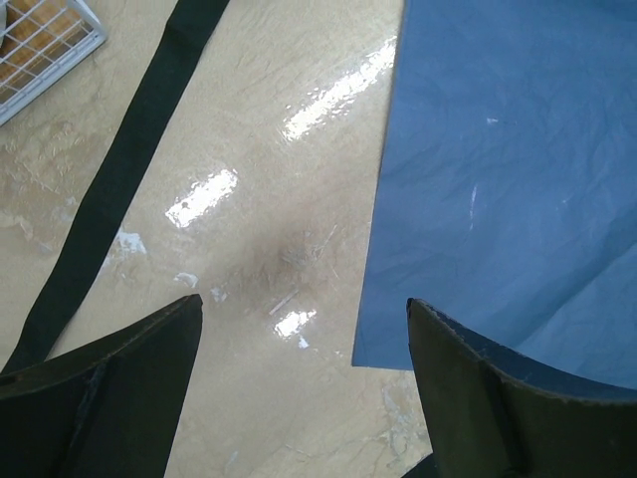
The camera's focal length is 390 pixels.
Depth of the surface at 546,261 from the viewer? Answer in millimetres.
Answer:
Roughly 275 millimetres from the viewpoint.
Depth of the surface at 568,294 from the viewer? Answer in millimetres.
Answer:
Roughly 280 millimetres from the viewpoint.
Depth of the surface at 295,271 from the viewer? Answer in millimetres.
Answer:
Roughly 258 millimetres from the viewpoint.
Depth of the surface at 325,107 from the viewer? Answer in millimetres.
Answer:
Roughly 246 millimetres from the viewpoint.
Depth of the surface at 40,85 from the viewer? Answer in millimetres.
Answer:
Roughly 223 millimetres from the viewpoint.
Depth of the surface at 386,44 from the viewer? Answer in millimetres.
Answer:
Roughly 245 millimetres from the viewpoint.
